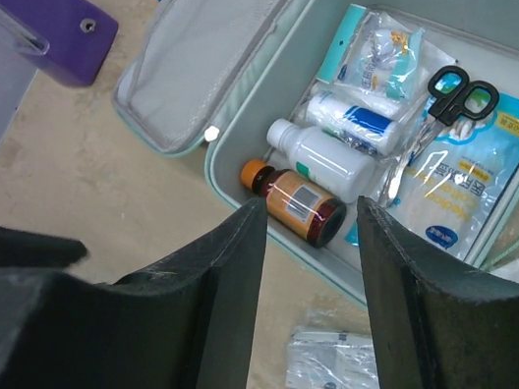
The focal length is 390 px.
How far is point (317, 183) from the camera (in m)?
0.332
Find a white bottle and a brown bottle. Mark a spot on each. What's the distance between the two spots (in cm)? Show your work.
White bottle: at (320, 153), depth ≈ 33.0 cm
Brown bottle: at (290, 200), depth ≈ 32.5 cm
Offset across the image ≈ 4.7 cm
Depth offset = 33.0 − 32.5 = 0.5 cm
Distance = √(offset across the image² + depth offset²) = √(4.7² + 0.5²) = 4.7 cm
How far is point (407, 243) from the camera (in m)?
0.096
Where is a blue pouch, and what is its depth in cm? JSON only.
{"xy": [463, 188], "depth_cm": 30.6}
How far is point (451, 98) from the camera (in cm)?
32.7
